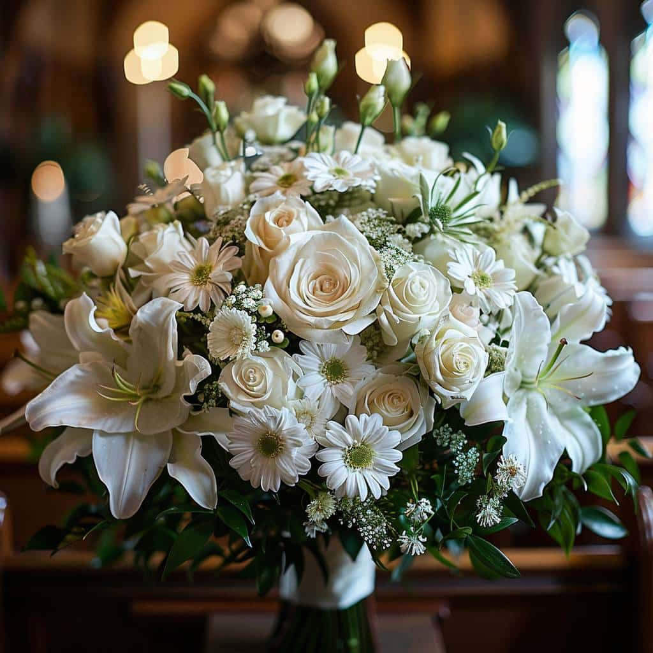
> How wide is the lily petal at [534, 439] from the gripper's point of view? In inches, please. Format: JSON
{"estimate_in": 1.6}
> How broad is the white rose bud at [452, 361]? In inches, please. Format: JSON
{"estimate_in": 1.8}
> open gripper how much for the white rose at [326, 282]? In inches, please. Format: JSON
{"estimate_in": 3.1}
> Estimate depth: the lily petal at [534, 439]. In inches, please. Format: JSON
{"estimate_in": 30.5}
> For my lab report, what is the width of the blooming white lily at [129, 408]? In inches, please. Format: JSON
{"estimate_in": 6.6}
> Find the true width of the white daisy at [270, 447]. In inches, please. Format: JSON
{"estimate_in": 2.2}
